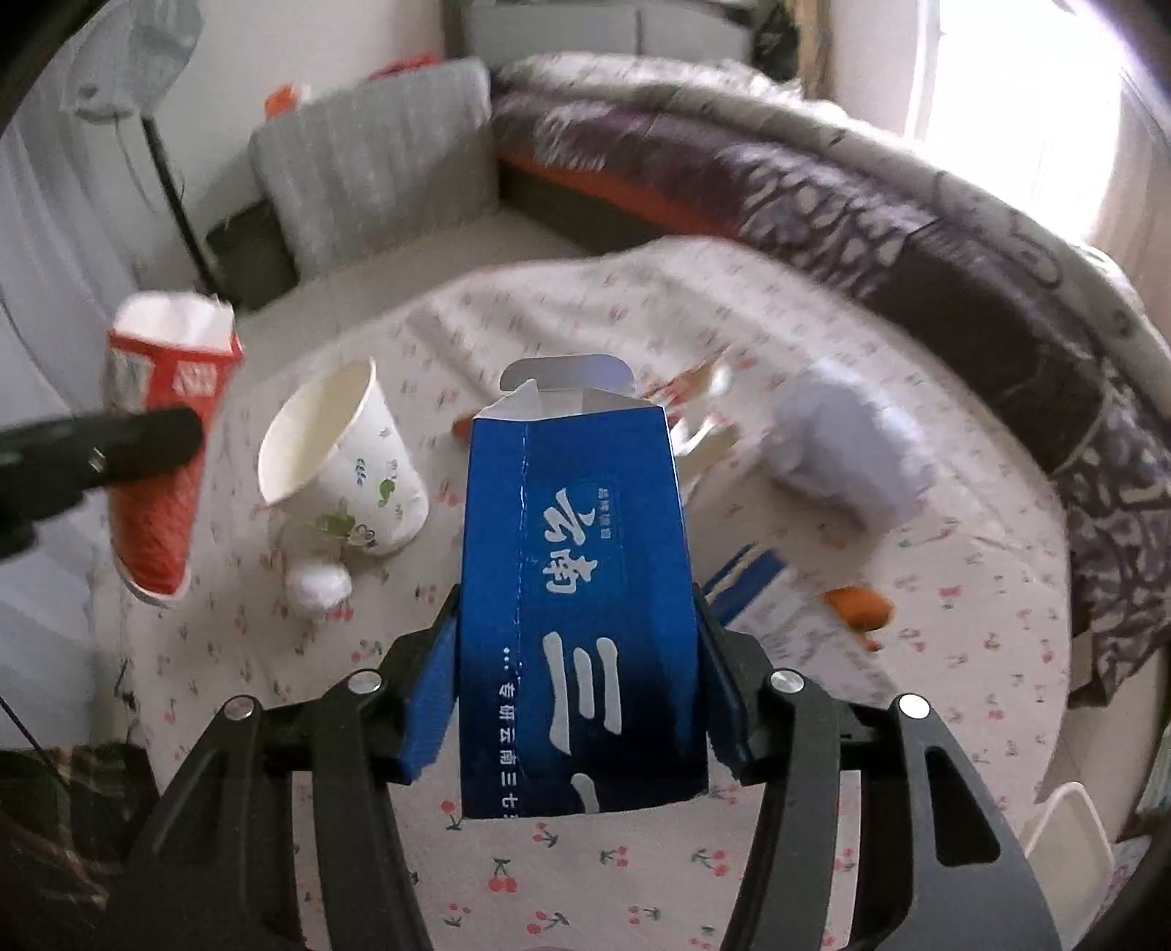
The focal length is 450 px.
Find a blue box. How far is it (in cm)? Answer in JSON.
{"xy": [579, 641], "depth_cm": 9.6}
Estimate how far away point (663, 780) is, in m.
0.080
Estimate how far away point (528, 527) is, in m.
0.111
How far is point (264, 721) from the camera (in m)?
0.061
